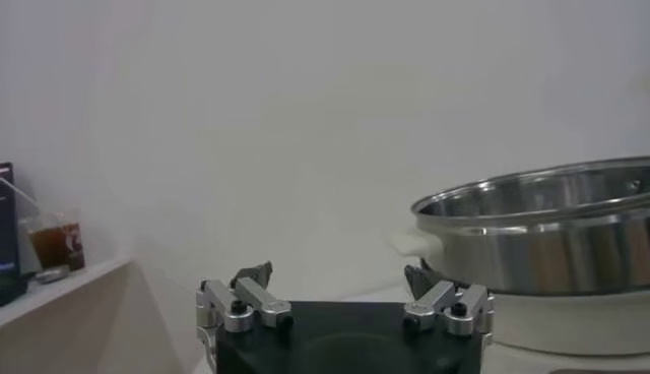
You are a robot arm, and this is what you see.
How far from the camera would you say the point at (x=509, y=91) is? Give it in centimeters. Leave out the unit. 70.9
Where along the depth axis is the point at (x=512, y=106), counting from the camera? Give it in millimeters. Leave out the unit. 712
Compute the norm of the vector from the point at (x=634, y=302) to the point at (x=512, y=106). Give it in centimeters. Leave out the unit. 53.0
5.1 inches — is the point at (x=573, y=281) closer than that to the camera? No
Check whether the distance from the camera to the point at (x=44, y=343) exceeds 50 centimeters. Yes
